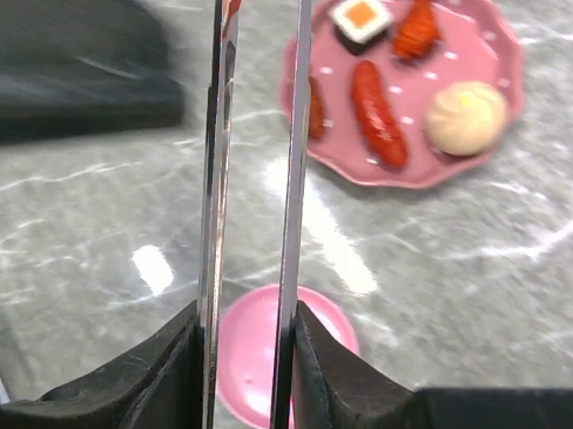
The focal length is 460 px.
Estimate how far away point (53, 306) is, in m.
0.423
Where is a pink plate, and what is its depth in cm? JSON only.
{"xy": [478, 49], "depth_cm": 38.8}
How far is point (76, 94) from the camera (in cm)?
7.7
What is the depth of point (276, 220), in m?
0.401
